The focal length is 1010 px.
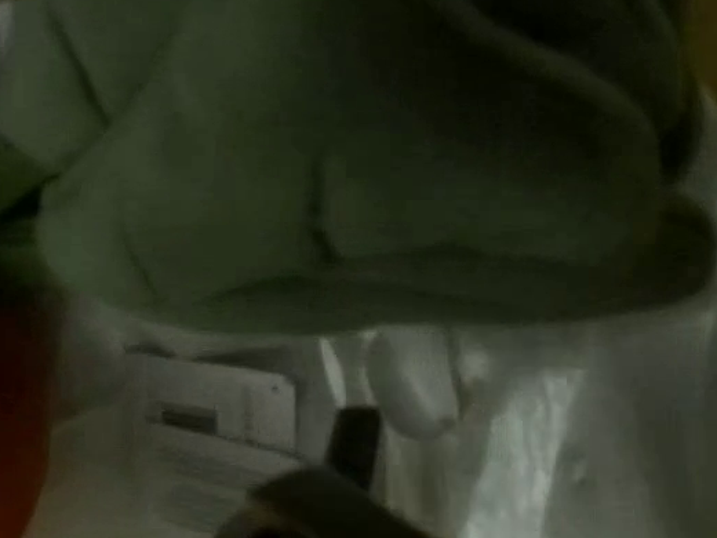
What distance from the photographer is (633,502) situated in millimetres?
141

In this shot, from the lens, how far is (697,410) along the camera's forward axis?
0.435 feet

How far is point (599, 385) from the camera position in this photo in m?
0.14

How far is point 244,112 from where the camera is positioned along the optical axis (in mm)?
89

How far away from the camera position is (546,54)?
0.09 m

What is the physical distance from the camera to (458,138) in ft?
0.29

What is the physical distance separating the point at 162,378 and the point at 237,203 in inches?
4.14

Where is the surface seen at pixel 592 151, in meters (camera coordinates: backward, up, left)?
(-0.090, 0.011, -0.021)

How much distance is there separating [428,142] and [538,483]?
0.257 feet

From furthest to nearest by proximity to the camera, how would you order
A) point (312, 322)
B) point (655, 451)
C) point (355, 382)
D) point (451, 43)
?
point (355, 382), point (655, 451), point (312, 322), point (451, 43)

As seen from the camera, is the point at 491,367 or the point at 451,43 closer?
the point at 451,43

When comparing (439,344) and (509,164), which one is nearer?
(509,164)

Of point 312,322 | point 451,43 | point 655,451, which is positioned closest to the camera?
point 451,43

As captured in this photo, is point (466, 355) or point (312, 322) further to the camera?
point (466, 355)

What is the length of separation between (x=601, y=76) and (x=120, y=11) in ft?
0.14

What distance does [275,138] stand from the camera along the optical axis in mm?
89

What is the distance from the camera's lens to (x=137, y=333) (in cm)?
19.0

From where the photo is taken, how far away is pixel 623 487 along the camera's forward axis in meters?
0.14

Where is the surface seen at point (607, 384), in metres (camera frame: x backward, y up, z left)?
(-0.139, -0.016, -0.035)

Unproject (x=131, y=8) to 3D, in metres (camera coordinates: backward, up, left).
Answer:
(-0.094, 0.023, 0.020)

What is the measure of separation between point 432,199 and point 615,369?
2.29 inches

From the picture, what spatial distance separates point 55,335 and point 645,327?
101 mm
